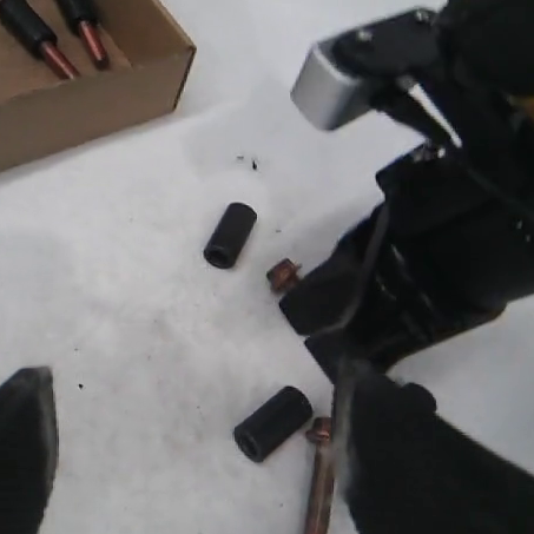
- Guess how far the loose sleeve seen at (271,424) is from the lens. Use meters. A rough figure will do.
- 0.24m.
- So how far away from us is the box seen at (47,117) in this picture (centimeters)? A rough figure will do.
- 28cm.
